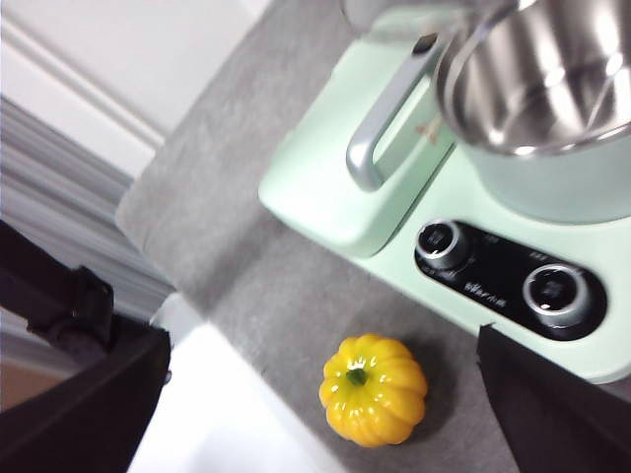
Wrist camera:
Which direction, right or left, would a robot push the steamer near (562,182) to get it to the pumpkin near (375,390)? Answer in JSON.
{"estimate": "left"}
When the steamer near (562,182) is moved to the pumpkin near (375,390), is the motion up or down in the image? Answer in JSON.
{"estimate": "down"}
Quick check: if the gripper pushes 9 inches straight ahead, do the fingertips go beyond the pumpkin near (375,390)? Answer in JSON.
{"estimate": true}
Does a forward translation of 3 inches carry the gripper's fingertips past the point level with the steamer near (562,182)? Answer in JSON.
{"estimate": false}
